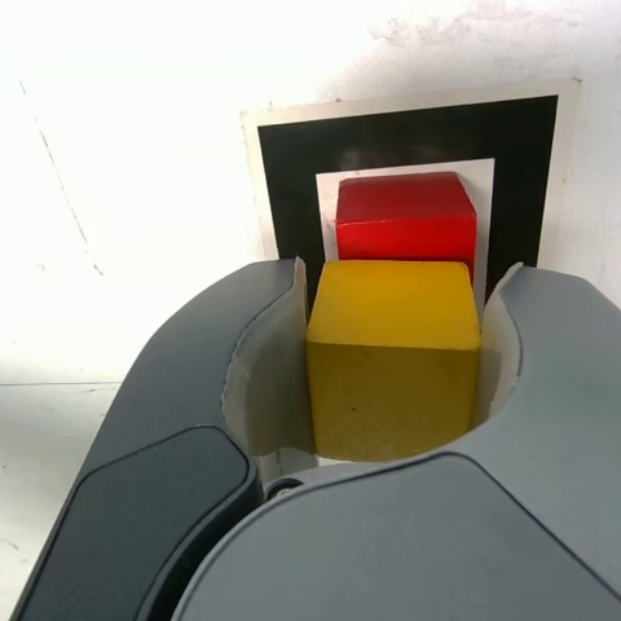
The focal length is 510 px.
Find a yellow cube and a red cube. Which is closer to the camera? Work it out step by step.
Yellow cube: at (392, 348), depth ~ 11.4 cm
Red cube: at (404, 216), depth ~ 14.5 cm
Comparison: 11.4 < 14.5
Closer to the camera: yellow cube
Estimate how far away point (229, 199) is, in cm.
18.8
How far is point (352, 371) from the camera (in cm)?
11.8
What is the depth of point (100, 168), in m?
0.186
